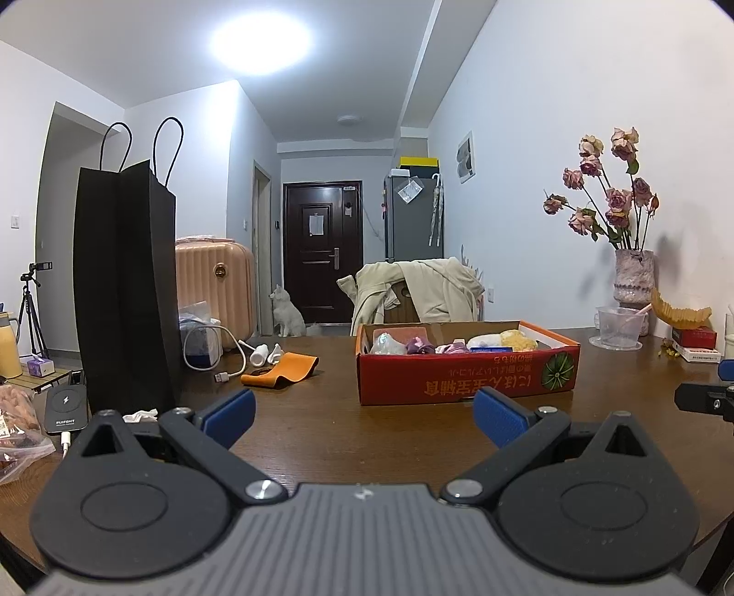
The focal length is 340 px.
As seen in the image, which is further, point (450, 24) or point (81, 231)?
point (450, 24)

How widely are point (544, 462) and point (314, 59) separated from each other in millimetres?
3156

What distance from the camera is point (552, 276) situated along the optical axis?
134.9cm

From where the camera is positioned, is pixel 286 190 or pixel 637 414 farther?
pixel 286 190

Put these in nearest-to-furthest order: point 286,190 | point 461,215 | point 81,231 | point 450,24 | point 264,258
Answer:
1. point 81,231
2. point 450,24
3. point 461,215
4. point 264,258
5. point 286,190

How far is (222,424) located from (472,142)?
2569 mm

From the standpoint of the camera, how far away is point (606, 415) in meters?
0.34

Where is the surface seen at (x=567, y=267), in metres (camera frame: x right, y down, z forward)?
(0.825, -0.155, 1.224)

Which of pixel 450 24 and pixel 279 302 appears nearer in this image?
pixel 450 24

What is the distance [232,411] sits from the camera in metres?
0.12

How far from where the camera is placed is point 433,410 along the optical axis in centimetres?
41.7

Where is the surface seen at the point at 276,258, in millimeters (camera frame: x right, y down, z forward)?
(-1231, -660, 4615)

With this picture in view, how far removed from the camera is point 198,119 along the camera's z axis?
2.54 metres

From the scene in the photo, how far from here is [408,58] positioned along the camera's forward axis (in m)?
2.35

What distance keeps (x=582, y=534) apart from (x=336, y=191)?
5064 mm

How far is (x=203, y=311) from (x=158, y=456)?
1.929 ft

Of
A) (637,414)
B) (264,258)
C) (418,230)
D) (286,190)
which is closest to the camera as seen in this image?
(637,414)

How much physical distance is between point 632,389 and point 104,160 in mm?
4070

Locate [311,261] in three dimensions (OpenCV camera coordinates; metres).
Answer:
(-0.782, -0.649, 4.898)

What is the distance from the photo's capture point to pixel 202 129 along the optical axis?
2559 mm

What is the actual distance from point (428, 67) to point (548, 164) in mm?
1701

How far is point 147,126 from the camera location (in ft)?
8.24

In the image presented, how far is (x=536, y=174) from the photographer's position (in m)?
1.40
